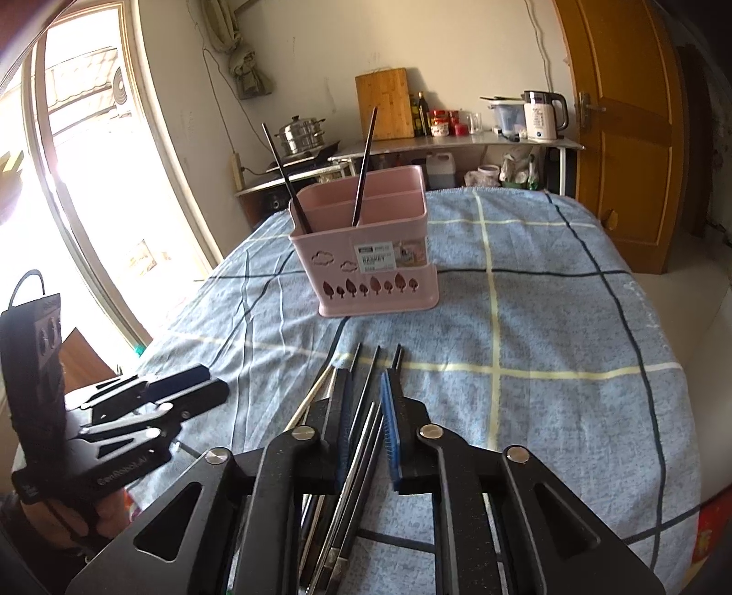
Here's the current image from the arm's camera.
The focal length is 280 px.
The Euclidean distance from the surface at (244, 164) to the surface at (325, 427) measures 1823 millimetres.
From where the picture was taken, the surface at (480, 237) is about 400 millimetres away.
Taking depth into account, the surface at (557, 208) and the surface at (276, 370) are 551 millimetres apart.
